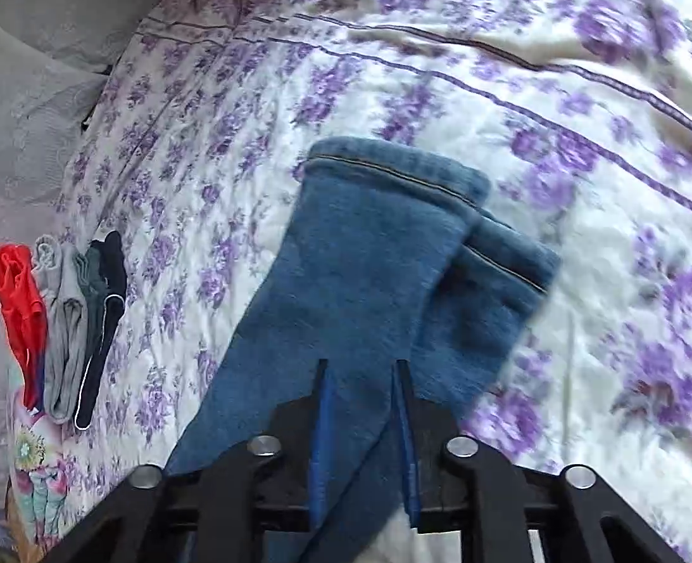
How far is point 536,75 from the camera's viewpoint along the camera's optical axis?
0.158 m

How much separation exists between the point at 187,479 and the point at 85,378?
1.813 ft

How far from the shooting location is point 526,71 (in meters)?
0.163

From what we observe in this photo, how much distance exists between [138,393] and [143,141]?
422mm

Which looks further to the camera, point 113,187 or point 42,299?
point 113,187

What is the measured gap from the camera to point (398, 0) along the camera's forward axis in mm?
251

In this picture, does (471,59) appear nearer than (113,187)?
Yes

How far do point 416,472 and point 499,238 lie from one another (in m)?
0.098

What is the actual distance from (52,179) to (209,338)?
2.148 feet

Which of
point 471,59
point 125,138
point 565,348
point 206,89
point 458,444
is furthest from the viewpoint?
point 125,138

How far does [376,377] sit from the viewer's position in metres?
0.149

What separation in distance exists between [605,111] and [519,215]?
6.4cm

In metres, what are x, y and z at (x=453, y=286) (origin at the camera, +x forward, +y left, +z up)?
(0.144, -0.041, -0.002)

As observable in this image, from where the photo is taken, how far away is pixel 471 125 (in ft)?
0.582

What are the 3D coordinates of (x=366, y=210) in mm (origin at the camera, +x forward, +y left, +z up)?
(162, -8, 30)

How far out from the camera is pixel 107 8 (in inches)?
19.42

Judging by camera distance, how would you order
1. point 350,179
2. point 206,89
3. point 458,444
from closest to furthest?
point 458,444
point 350,179
point 206,89

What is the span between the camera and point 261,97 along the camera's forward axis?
1.128 ft

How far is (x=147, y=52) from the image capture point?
55.5 cm

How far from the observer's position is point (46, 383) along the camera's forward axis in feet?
1.458

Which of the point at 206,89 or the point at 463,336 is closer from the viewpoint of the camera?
the point at 463,336

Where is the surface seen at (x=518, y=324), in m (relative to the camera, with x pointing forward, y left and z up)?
(0.135, -0.064, -0.017)

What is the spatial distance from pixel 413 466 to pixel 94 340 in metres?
0.548
